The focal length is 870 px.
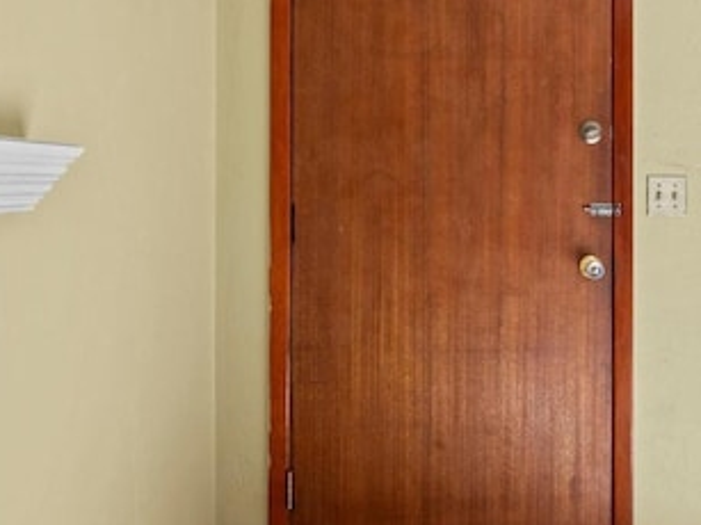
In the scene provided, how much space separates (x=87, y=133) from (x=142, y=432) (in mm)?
636

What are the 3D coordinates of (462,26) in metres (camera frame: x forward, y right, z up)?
(2.17, 0.29, 0.60)

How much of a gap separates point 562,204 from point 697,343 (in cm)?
51

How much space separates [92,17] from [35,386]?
594mm

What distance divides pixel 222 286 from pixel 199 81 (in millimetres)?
531

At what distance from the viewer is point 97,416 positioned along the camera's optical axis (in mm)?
1551

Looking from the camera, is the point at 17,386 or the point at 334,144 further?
the point at 334,144

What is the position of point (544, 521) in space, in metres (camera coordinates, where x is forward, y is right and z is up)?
(2.27, 0.51, -0.67)

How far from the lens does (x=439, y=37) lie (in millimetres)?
2181

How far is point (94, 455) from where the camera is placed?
155 cm

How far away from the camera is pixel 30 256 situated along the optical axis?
128 centimetres

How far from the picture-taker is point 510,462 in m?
2.27

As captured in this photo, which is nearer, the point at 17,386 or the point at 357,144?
the point at 17,386

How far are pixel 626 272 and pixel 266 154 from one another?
3.21 ft

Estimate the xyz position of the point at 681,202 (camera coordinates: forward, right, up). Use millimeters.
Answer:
(2187, 862, 156)

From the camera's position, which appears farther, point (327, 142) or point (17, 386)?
point (327, 142)

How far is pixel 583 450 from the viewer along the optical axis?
2253mm

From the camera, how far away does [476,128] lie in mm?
2188

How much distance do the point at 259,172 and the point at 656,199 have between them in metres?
1.03

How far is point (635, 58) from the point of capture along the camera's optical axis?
2162mm

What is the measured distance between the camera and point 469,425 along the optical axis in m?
2.26
